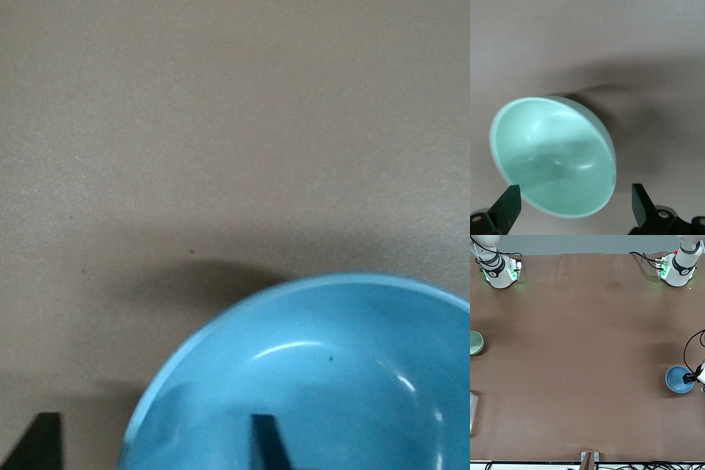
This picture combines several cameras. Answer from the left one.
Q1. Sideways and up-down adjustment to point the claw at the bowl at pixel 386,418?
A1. Translate 8.5 centimeters right and 0.1 centimeters up.

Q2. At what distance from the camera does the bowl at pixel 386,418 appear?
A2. Looks like 19.5 centimeters.

